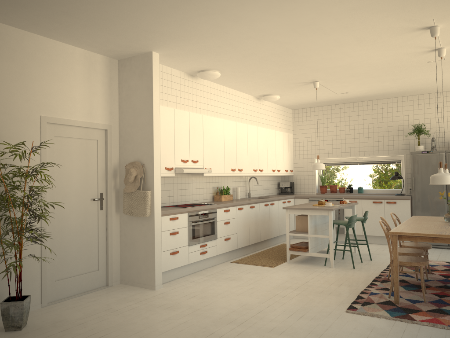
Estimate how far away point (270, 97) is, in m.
7.468
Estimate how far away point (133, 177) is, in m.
4.770
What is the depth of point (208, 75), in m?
5.727
